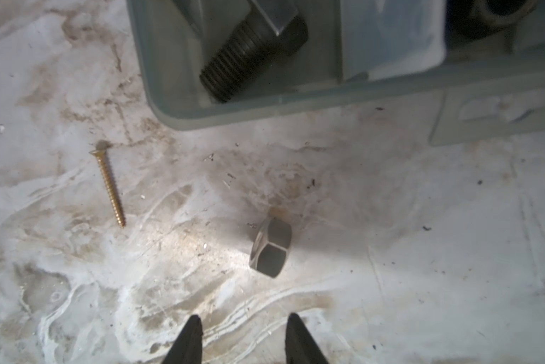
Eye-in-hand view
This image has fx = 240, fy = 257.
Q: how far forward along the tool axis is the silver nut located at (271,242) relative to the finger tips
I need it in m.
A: 0.019
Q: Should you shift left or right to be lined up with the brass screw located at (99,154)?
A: left
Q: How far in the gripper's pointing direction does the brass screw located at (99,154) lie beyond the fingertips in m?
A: 0.051
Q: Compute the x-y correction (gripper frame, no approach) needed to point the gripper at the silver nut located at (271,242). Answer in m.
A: right: 0.013, up: 0.025
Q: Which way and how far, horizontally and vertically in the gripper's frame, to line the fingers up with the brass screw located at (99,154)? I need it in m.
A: left: 0.069, up: 0.050
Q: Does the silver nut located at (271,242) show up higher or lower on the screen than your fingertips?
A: higher
